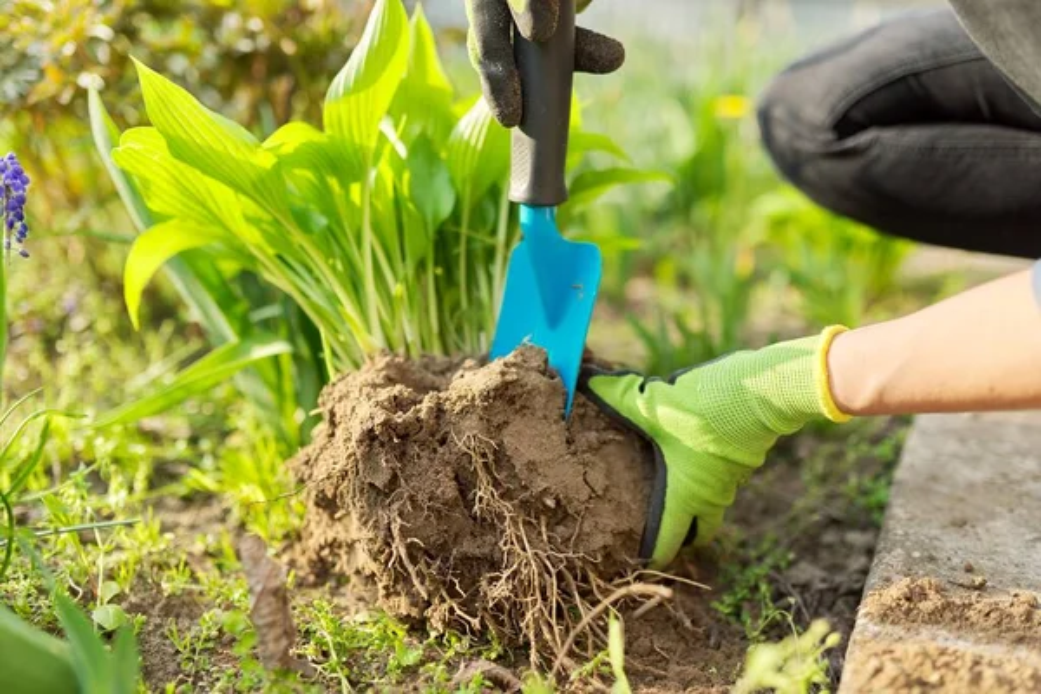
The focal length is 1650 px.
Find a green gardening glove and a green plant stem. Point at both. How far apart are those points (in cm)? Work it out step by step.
Green gardening glove: at (713, 431), depth ≈ 106.1 cm
Green plant stem: at (370, 259), depth ≈ 113.4 cm
Offset across the image ≈ 25.4 cm
Depth offset = 113.4 - 106.1 = 7.3 cm
Total distance = sqrt(offset across the image^2 + depth offset^2) = sqrt(25.4^2 + 7.3^2) = 26.4 cm
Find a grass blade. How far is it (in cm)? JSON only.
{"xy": [198, 379], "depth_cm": 115.5}
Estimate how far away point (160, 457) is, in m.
1.33
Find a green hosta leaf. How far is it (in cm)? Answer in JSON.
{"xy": [144, 219], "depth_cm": 114.4}
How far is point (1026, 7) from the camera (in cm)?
93.8
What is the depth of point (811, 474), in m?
1.34
